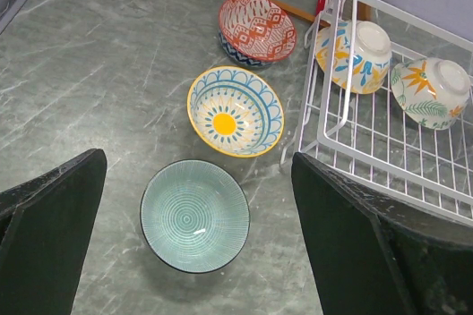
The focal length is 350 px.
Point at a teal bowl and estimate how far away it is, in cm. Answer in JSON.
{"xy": [194, 215], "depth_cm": 39.2}
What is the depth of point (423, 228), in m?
0.072
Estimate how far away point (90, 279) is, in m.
0.351
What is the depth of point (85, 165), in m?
0.126
